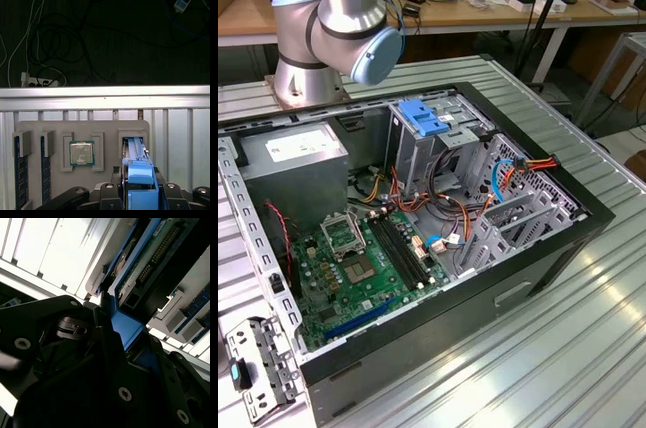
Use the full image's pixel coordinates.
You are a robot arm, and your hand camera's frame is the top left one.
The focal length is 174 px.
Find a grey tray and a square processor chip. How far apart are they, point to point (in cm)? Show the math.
Grey tray: at (106, 127), depth: about 27.2 cm
Square processor chip: at (81, 153), depth: about 26.0 cm
Gap across the image: about 5.2 cm
Depth gap = 27.2 - 26.0 = 1.2 cm
Distance = sqrt(gap across the image^2 + depth gap^2) = sqrt(5.2^2 + 1.2^2) = 5.3 cm
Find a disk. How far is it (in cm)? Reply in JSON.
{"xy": [138, 164], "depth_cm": 13.4}
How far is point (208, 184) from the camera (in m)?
0.29
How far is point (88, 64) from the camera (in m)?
1.10
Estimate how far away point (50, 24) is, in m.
1.09
